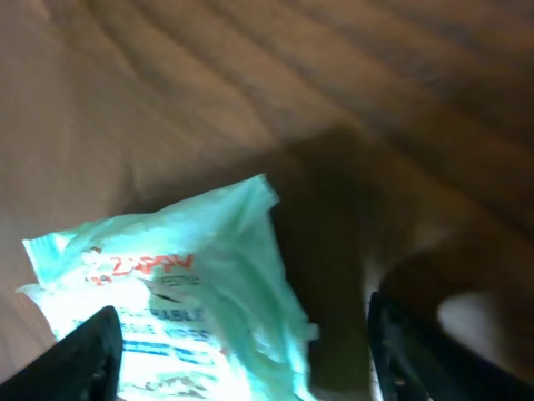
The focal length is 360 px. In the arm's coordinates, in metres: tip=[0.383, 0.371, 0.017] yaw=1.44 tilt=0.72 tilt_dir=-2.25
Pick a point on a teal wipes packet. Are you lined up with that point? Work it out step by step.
Teal wipes packet: pixel (179, 263)
Spot straight below the gripper: (234, 331)
Gap right in the image ≈ -0.008 m
Gap up in the image ≈ 0.019 m
Image right, in the arm's axes = (cos(yaw), sin(yaw)) = (cos(1.44), sin(1.44)) = (0.130, 0.991)
Image up, in the arm's axes = (-sin(yaw), cos(yaw)) = (-0.991, 0.130)
Move = gap right × image right + gap up × image up = -0.008 × (0.130, 0.991) + 0.019 × (-0.991, 0.130) = (-0.020, -0.005) m
Goal = tip + move = (0.383, 0.371) + (-0.020, -0.005) = (0.363, 0.366) m
Distance to move = √((-0.020)² + (-0.005)²) = 0.021 m
Lined up (within 0.02 m)? 0.021 ≥ 0.02, so no
